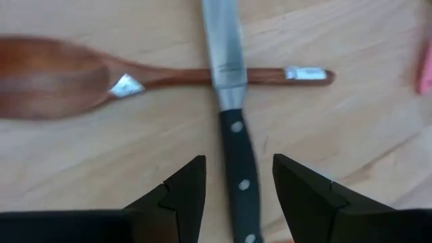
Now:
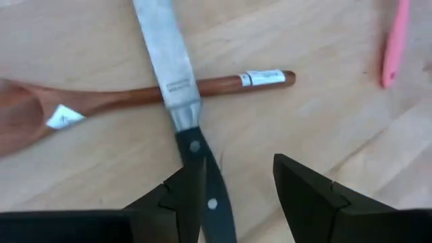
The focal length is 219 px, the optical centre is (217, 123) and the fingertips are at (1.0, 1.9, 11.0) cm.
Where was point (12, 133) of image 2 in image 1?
[79, 96]
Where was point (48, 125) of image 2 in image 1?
[111, 92]
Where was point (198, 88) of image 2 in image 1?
[245, 74]
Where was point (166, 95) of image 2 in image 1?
[217, 75]
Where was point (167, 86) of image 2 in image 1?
[217, 66]
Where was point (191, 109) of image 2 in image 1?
[235, 91]
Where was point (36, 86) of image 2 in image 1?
[105, 55]
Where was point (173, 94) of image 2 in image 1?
[224, 75]
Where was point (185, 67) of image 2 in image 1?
[237, 52]
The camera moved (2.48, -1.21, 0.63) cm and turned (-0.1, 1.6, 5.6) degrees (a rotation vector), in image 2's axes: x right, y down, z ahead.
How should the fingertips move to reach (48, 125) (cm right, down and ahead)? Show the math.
Same point in image 1: (111, 92)
Lens distortion: small
Corrected for the turn = (111, 92) rotated by (0.1, -1.6, -5.6) degrees = (101, 102)
Parallax in x = 101 - 48 = 53 px
Pixels from centre = 101 - 217 = -116 px
Depth = (focal length * move right - pixels from centre * move ahead) / parallax = (219 * 2.48 - (-116) * 0.63) / 53 = (543.12 - (-73.08)) / 53 = 616.2 / 53 = 11.6 cm
Right of the camera = (x - centre x) * depth / focal length = (48 - 217) * 11.6 / 219 = -9.0 cm
Down from the camera = (y - centre y) * depth / focal length = (125 - 123) * 11.6 / 219 = 0.1 cm
From the fingertips = (right, down, depth) - fingertips = (-9.0, 0.1, 11.6) - (1.0, 1.9, 11.0) = (-10.0, -1.8, 0.6) cm
Would closing now pinch that exact spot? no
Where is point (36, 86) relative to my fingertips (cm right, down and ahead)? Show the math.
Same point in image 1: (105, 55)
Lens distortion: small
Corrected for the turn = (105, 55) rotated by (0.1, -1.6, -5.6) degrees = (91, 65)
Parallax in x = 91 - 36 = 55 px
Pixels from centre = 91 - 217 = -126 px
Depth = (focal length * move right - pixels from centre * move ahead) / parallax = (219 * 2.48 - (-126) * 0.63) / 55 = (543.12 - (-79.38)) / 55 = 622.5 / 55 = 11.3 cm
Right of the camera ~ -9.5 cm
Down from the camera ~ -2.0 cm
From the fingertips = (right, down, depth) - fingertips = (-9.5, -2.0, 11.3) - (1.0, 1.9, 11.0) = (-10.5, -3.9, 0.3) cm
Would closing now pinch that exact spot? no
